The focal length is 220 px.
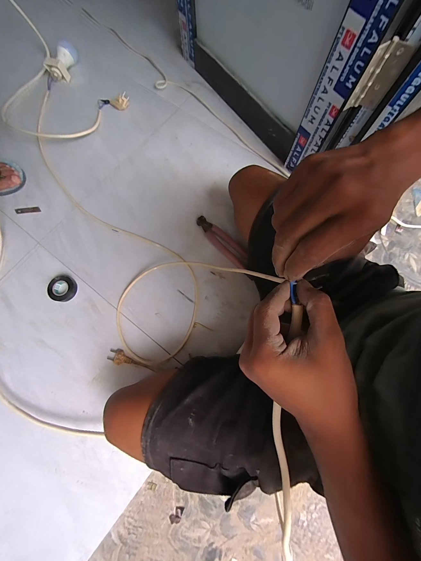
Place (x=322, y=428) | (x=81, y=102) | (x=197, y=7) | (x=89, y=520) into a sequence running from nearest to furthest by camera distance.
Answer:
(x=322, y=428)
(x=89, y=520)
(x=197, y=7)
(x=81, y=102)

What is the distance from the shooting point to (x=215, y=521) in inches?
23.00

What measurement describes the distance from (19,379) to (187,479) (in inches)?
18.07

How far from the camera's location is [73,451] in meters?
0.495

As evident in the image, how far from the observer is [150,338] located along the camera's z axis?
548mm

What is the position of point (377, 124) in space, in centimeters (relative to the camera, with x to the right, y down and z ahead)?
(34.5, -32.4, 46.2)

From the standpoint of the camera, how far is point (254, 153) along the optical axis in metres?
0.682

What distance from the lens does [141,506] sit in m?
0.585

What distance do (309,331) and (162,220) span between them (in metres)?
0.559

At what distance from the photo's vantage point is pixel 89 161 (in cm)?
68.2

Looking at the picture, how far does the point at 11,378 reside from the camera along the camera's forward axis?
0.527 m

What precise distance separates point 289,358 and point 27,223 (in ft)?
2.533

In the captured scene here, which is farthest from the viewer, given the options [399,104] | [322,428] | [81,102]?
[81,102]

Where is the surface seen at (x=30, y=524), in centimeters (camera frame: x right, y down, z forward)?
(-37.7, 51.3, 46.7)

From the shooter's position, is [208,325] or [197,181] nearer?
[208,325]

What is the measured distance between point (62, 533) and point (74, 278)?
54.8cm

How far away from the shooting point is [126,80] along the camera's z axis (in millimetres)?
770

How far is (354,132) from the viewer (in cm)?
50.0

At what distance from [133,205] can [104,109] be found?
0.373m

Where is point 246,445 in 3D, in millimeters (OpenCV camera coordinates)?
(53, 243, 328)

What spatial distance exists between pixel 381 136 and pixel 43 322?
0.711 metres

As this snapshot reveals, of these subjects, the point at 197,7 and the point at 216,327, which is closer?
the point at 216,327

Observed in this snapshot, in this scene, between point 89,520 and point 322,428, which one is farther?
point 89,520
